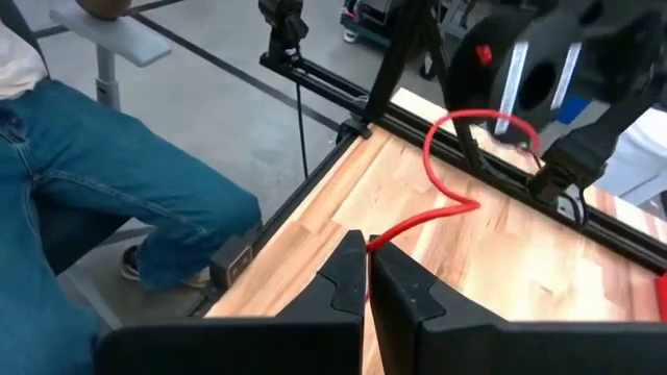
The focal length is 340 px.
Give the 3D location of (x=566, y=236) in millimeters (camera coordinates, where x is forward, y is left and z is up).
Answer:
(618, -428, -88)

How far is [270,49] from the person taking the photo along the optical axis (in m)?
0.714

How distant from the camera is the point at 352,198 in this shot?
1.821 ft

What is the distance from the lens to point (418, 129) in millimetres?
705

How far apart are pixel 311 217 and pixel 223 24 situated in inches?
88.15

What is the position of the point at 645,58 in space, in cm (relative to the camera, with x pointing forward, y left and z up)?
(19.5, -18.1, 7.6)

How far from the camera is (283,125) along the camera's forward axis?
1778 mm

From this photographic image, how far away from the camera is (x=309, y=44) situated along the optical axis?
7.891 ft

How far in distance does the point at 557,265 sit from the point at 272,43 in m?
0.683

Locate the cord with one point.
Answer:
(445, 192)

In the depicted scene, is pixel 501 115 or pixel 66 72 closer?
pixel 501 115

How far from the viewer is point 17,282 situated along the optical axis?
0.452 meters

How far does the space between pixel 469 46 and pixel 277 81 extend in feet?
6.365

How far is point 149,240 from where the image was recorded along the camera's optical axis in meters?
0.865

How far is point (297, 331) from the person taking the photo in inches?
1.33

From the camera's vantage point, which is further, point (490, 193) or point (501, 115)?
point (490, 193)

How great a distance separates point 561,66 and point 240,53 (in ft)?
7.188

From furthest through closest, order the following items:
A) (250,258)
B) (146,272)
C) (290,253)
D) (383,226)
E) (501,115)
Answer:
(146,272), (383,226), (290,253), (250,258), (501,115)
